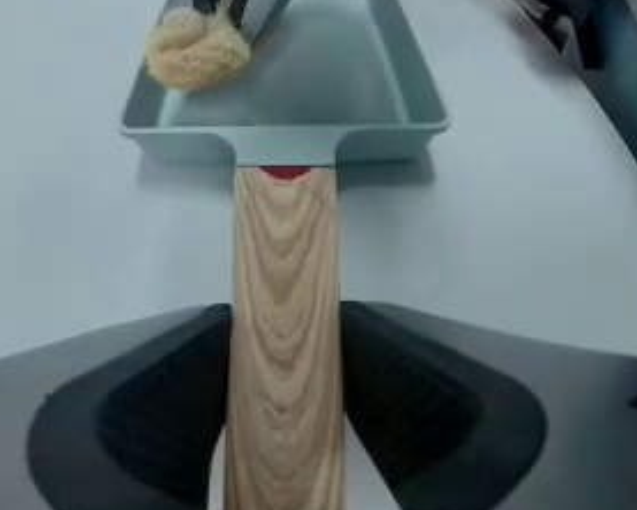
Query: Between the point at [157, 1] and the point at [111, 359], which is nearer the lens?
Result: The point at [111, 359]
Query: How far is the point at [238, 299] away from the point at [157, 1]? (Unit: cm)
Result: 25.5 centimetres
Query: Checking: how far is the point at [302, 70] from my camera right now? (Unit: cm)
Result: 19.1 centimetres
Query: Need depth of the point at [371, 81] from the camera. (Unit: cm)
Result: 19.2 centimetres
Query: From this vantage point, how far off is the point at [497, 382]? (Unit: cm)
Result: 6.5 centimetres
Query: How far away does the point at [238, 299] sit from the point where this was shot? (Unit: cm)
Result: 10.8 centimetres
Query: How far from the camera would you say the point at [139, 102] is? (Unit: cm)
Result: 14.5 centimetres
